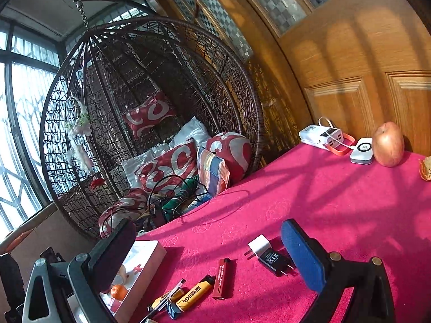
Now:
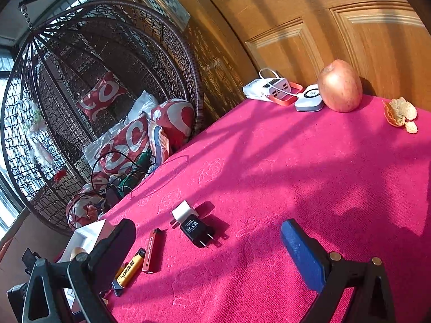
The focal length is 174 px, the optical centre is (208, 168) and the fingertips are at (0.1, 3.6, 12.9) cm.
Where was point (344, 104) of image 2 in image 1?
[390, 161]
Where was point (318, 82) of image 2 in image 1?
[370, 138]
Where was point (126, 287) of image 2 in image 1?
[186, 311]
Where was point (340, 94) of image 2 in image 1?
[389, 153]
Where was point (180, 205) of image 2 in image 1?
[258, 239]
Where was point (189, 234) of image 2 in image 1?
[271, 265]
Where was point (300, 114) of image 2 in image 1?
[353, 165]
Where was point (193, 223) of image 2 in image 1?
[274, 255]
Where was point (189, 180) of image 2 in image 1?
[255, 215]
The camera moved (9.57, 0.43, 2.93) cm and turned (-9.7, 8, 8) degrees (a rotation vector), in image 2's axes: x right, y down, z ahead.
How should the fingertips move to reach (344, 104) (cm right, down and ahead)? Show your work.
Same point in image 1: (390, 161)
Lens distortion: too large to triangulate
Estimated depth ≈ 19.0 cm
Right of the camera ≈ 20.5 cm
Down from the camera ≈ -9.6 cm
From the fingertips = (right, down, depth) - fingertips = (20.5, -9.6, 19.0) - (0.1, 3.6, 12.9) = (20.4, -13.2, 6.1) cm
Would the fingertips close on that exact spot? no
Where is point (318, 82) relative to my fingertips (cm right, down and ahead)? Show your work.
Same point in image 1: (370, 138)
Lens distortion: too large to triangulate
Estimated depth ≈ 21.6 cm
Right of the camera ≈ 17.9 cm
Down from the camera ≈ -14.0 cm
From the fingertips = (right, down, depth) - fingertips = (17.9, -14.0, 21.6) - (0.1, 3.6, 12.9) = (17.8, -17.6, 8.7) cm
Would the fingertips close on that exact spot? no
